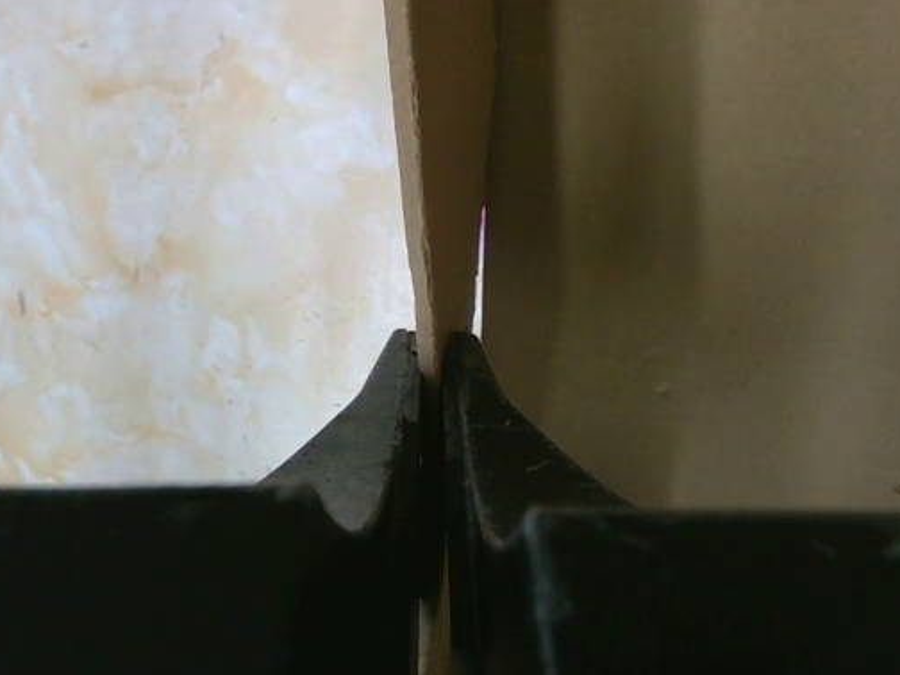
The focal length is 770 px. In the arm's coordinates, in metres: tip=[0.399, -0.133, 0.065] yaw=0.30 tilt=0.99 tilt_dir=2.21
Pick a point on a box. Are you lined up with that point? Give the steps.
Box: at (788, 83)
Going straight down, the gripper lands at: (503, 341)
Gap right in the picture ≈ 0.062 m
Gap up in the picture ≈ 0.054 m
Picture right, in the arm's axes = (cos(yaw), sin(yaw)) = (cos(0.30), sin(0.30)) = (0.955, 0.296)
Picture up, in the arm's axes = (-sin(yaw), cos(yaw)) = (-0.296, 0.955)
Move = gap right × picture right + gap up × picture up = 0.062 × (0.955, 0.296) + 0.054 × (-0.296, 0.955) = (0.043, 0.070) m
Target = tip + move = (0.399, -0.133) + (0.043, 0.070) = (0.442, -0.063) m
Distance to move = √(0.043² + 0.070²) = 0.082 m
Lined up (within 0.02 m)? 0.082 ≥ 0.02, so no
